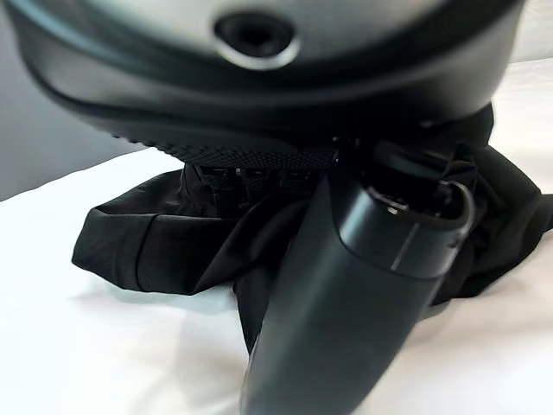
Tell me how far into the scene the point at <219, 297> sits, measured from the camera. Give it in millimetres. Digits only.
139

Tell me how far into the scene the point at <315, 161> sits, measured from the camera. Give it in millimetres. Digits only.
74

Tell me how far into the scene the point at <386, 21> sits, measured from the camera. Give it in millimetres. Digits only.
45

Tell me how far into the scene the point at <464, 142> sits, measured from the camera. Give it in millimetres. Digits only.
62

